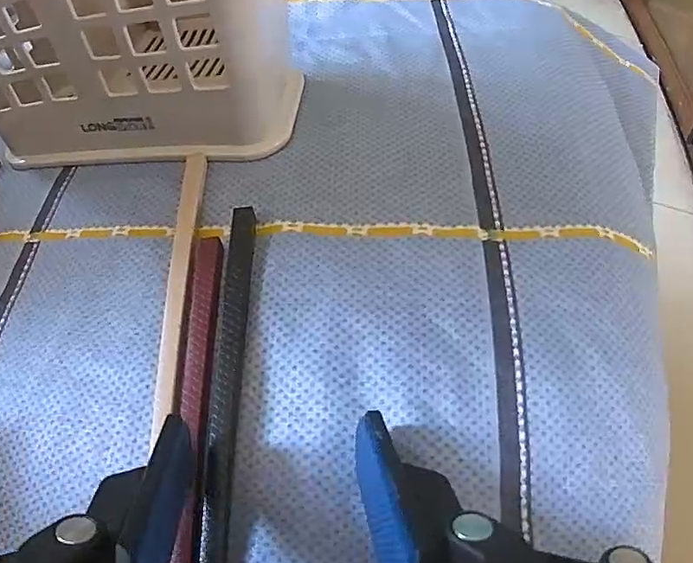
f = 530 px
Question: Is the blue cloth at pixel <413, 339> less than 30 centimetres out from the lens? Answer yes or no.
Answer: yes

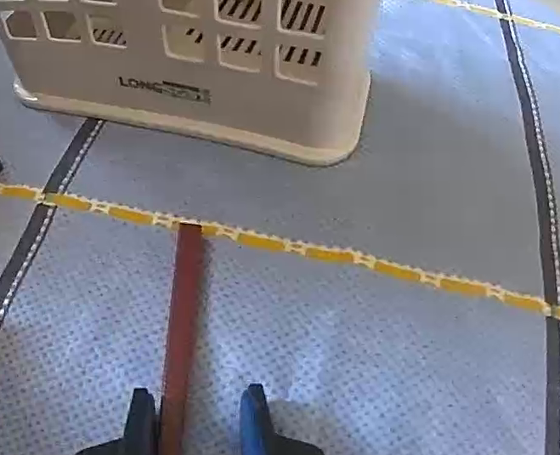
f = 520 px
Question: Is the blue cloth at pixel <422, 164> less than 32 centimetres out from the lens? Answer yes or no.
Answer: yes

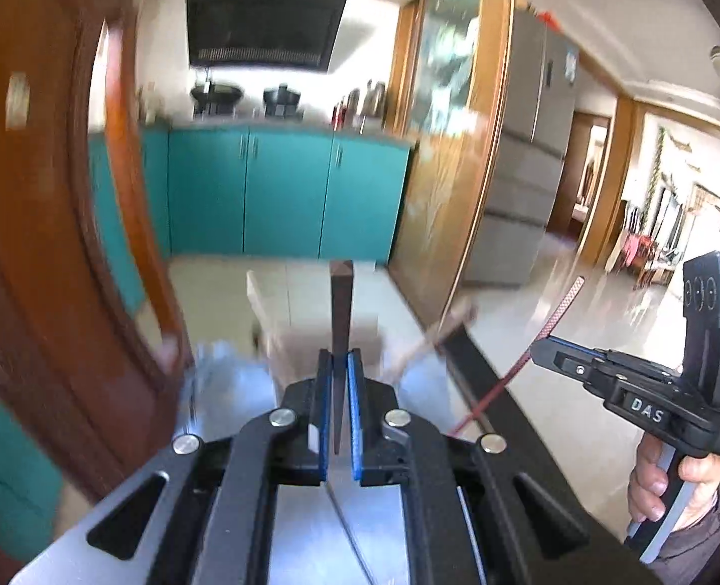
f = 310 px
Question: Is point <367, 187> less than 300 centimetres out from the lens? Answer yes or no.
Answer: yes

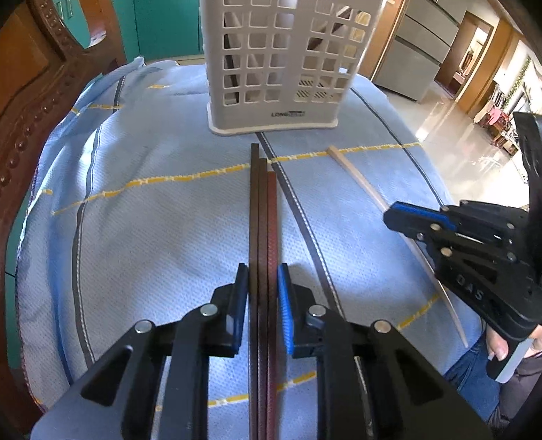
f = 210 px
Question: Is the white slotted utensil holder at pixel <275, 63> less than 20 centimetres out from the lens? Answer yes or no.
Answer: yes

